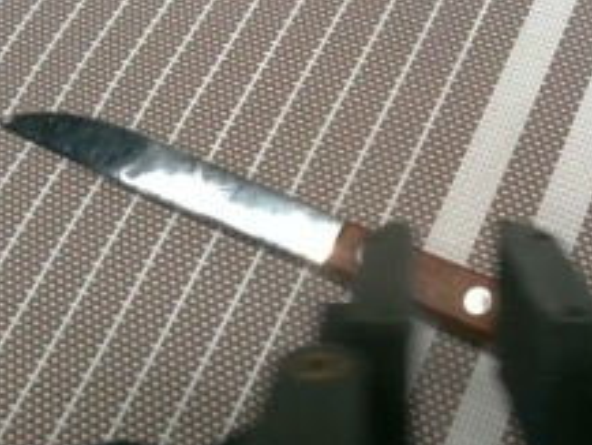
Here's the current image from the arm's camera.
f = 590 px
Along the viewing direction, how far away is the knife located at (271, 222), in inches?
6.0 in
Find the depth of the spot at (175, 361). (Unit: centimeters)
14.9 cm
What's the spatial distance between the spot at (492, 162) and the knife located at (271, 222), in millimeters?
58 mm
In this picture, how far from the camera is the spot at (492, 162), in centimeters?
14.6 cm
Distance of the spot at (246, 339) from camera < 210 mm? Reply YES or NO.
YES
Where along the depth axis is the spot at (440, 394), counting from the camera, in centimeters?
13.1 cm
